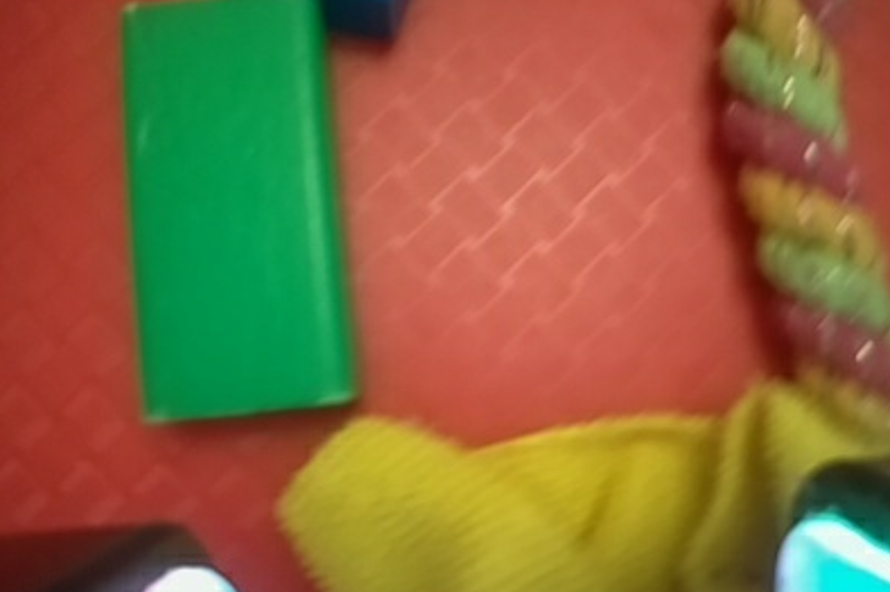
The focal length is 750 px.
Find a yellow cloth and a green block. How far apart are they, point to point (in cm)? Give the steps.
Yellow cloth: pixel (550, 588), depth: about 9.1 cm
Green block: pixel (245, 310), depth: about 9.9 cm
Difference across the image: about 5.3 cm
Depth difference = 9.9 - 9.1 = 0.8 cm
Straight-line distance = sqrt(difference across the image^2 + depth difference^2) = sqrt(5.3^2 + 0.8^2) = 5.4 cm
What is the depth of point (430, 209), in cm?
11.8
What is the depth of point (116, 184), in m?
0.113
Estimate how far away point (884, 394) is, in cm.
10.8
